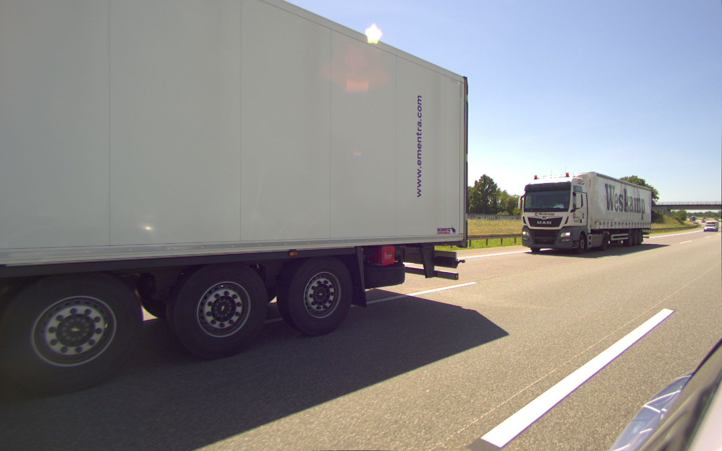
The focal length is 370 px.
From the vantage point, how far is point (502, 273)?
10895mm

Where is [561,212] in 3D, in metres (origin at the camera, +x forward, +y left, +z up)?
(17.77, -9.78, 0.39)

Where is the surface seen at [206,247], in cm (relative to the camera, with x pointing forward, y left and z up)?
(383, 154, -26)

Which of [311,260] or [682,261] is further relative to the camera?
[682,261]

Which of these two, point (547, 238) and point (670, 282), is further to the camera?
point (547, 238)

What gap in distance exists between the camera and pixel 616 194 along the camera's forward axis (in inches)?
839

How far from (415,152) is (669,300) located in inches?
226

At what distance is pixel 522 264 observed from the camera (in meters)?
13.0

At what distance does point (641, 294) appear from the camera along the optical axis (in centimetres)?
768

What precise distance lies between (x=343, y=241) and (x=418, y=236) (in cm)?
150

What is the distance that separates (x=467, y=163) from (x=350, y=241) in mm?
3002

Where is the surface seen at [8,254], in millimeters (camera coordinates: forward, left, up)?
(2886, 2688, -246)

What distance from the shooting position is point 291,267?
7043 mm

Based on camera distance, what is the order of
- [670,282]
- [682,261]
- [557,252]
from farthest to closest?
[557,252], [682,261], [670,282]

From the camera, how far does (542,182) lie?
1875cm

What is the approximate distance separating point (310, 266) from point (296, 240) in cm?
54

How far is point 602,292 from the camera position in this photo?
310 inches

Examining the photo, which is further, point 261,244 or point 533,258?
point 533,258

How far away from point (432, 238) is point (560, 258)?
37.3 feet

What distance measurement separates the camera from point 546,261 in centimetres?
1417

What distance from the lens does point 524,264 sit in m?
13.3

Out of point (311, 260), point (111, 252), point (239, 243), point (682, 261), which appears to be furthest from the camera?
point (682, 261)

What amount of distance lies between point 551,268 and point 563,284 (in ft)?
10.9
